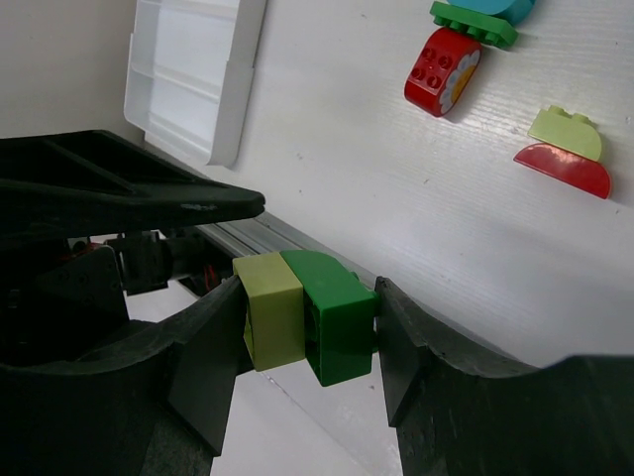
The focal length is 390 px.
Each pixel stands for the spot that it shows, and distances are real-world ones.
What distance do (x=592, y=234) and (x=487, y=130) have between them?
0.366 feet

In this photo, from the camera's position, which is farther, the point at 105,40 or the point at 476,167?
the point at 105,40

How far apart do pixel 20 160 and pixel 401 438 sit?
0.151 metres

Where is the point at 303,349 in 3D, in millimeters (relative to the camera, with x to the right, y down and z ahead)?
(-8, 42, 142)

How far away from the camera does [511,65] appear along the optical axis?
0.987ft

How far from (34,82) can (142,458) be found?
73.6 cm

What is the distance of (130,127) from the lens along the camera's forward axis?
72.6cm

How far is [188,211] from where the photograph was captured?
0.121 m

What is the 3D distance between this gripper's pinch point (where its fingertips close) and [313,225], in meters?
0.306

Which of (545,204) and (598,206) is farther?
(545,204)

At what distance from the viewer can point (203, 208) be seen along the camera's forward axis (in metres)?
0.123

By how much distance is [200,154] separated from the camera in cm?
57.8

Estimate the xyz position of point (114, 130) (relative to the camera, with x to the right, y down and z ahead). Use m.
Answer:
(-0.390, -0.193, 0.711)

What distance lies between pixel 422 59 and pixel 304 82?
0.556 ft

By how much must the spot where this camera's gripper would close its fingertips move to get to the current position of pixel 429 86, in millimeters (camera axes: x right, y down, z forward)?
(88, -137, 157)

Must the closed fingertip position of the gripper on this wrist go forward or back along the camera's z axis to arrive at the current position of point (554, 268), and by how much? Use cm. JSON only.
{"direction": "forward", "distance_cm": 14.6}

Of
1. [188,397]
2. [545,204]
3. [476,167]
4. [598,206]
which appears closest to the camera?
[188,397]

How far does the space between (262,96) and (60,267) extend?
378 millimetres

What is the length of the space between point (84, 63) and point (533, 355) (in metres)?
0.759

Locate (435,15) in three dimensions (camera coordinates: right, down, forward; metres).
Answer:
(0.087, -0.174, 0.305)

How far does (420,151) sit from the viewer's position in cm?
35.8

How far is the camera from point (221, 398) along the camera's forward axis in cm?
11.4

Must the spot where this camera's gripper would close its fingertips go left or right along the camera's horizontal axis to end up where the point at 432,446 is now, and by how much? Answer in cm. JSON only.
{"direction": "right", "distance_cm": 2.6}

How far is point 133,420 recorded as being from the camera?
0.063 m

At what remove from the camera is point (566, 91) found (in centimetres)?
27.9

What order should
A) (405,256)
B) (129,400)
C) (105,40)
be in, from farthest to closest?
1. (105,40)
2. (405,256)
3. (129,400)

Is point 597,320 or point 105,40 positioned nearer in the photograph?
point 597,320
